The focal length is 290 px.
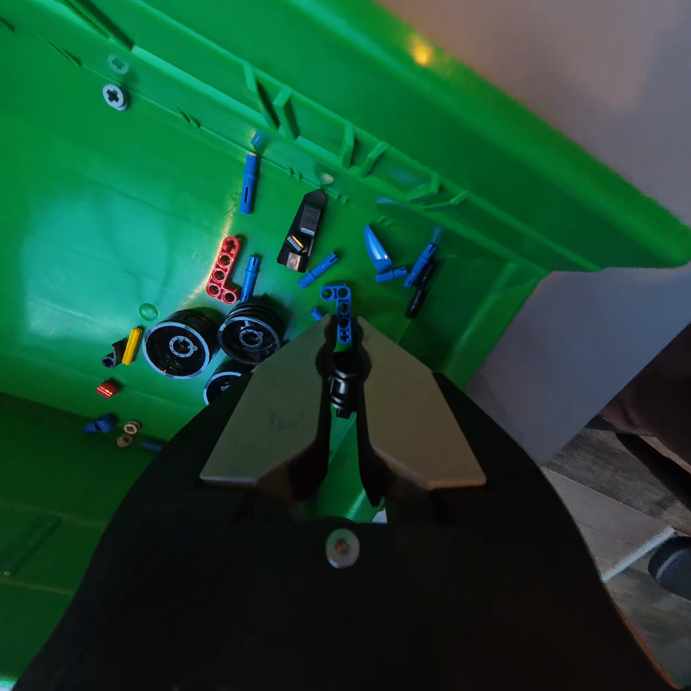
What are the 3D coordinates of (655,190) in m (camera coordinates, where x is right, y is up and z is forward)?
(0.155, 0.077, 0.145)

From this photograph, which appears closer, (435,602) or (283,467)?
(435,602)

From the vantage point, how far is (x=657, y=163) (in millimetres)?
140

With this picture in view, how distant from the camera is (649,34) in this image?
0.121 m

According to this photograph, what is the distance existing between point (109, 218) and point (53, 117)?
0.131 feet

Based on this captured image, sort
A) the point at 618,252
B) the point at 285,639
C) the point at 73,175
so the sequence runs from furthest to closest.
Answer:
the point at 73,175, the point at 618,252, the point at 285,639

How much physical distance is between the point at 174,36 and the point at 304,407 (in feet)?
0.296

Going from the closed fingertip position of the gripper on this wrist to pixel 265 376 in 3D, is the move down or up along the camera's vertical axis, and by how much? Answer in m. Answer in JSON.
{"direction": "down", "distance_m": 0.025}

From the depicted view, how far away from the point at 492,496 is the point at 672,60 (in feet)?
0.657

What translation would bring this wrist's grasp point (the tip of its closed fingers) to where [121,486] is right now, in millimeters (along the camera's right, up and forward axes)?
(-124, -94, 9)

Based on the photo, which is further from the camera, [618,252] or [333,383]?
[333,383]

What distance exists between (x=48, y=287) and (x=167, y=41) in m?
0.141

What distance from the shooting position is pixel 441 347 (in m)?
0.126

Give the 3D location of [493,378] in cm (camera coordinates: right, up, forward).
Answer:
(9.4, -2.1, 18.4)

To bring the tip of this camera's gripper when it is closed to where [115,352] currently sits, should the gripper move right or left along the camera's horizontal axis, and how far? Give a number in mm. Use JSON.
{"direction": "left", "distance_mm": 120}

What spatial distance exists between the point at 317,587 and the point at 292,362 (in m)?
0.065

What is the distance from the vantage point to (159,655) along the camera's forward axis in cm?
3.9

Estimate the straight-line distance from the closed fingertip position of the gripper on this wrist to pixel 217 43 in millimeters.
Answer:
108

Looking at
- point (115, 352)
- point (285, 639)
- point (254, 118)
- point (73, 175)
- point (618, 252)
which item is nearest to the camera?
point (285, 639)

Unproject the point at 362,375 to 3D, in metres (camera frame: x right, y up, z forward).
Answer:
(0.006, -0.011, 0.107)

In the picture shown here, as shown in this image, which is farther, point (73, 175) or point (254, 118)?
point (73, 175)

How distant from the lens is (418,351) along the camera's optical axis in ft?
0.471

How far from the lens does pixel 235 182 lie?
133 mm

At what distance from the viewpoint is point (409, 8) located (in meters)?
0.115

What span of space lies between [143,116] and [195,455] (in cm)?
14.2

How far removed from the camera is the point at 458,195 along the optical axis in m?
0.072

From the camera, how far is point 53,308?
5.94 inches
